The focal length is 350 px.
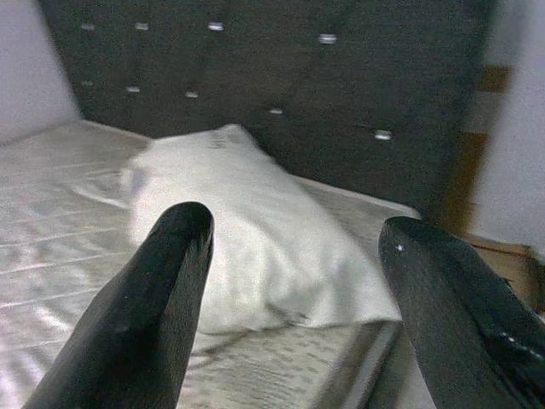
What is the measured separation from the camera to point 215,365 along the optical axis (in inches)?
19.19

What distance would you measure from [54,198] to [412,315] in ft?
3.29

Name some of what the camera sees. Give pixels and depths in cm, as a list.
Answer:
- pillow [248, 231]: 49.4 cm

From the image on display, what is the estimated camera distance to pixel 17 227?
2.595ft

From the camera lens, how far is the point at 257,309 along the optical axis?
0.47 m

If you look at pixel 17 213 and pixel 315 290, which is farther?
pixel 17 213

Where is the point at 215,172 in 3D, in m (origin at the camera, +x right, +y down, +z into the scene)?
(-0.104, -0.057, 0.605)

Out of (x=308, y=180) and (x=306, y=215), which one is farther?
(x=308, y=180)

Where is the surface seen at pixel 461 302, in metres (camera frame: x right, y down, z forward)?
(0.035, 0.018, 0.064)

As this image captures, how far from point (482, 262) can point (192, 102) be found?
3.306 ft

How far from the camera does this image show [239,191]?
558 mm

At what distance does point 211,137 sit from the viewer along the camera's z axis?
75.1cm

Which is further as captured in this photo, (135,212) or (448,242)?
(135,212)

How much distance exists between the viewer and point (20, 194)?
912 millimetres

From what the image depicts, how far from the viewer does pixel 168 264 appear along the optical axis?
6.8 centimetres

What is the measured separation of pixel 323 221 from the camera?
0.53m

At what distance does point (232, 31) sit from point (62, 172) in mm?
637

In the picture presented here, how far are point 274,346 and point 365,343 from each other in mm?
143
